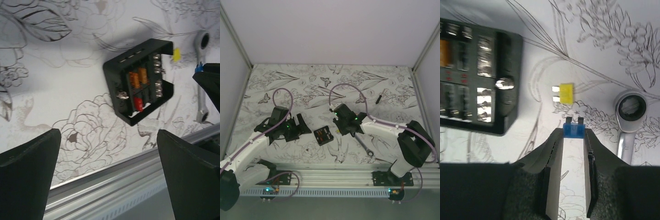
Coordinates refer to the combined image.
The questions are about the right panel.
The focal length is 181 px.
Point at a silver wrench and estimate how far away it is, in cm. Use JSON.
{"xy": [631, 108], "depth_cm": 17.7}
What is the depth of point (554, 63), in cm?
16.5
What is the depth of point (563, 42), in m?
0.159
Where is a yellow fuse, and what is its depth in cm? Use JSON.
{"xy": [564, 93], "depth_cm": 17.3}
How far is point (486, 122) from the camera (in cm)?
15.7
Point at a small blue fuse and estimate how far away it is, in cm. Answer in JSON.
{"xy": [574, 129], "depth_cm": 14.4}
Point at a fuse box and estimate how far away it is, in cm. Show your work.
Location: (469, 75)
Edge pixels: (467, 130), (475, 25)
Apparent span = √((475 - 467)² + (130 - 25)²) = 105 px
Real span ≈ 8.4 cm
Distance from the camera = focal length × real span / apparent span = 181 × 8.4 / 105 = 14.5 cm
